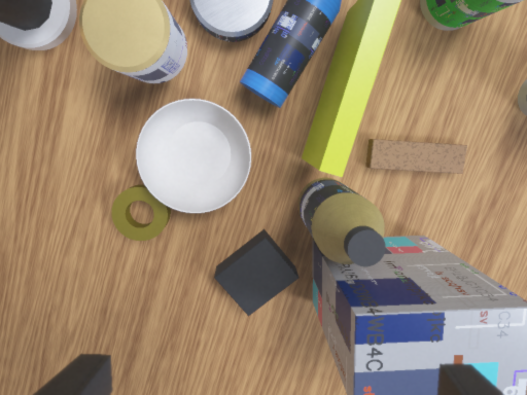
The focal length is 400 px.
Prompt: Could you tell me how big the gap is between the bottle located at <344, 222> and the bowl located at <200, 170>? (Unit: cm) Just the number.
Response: 6.8

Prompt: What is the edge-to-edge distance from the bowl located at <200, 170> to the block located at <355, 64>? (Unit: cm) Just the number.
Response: 5.9

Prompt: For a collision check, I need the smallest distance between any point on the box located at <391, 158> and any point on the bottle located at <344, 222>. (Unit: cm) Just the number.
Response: 3.3

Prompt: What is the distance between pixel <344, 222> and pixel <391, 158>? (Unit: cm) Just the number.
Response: 15.5

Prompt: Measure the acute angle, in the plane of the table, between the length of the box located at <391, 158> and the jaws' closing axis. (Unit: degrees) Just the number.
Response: 3

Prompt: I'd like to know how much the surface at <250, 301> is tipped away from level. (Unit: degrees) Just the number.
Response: 0

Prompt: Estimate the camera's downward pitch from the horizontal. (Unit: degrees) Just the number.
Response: 79

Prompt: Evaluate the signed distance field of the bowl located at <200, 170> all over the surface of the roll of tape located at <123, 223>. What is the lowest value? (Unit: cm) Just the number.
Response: 0.9

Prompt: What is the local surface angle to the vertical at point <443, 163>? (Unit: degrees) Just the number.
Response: 90

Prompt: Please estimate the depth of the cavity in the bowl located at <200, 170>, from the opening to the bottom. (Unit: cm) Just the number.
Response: 4.5

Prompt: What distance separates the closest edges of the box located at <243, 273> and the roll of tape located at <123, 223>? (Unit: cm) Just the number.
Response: 7.7

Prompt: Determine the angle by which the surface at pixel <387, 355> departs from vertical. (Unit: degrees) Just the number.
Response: 90

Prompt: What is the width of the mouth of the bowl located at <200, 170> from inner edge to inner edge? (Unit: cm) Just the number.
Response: 11.5

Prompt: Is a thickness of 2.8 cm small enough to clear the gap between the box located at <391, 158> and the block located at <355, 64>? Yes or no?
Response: Yes

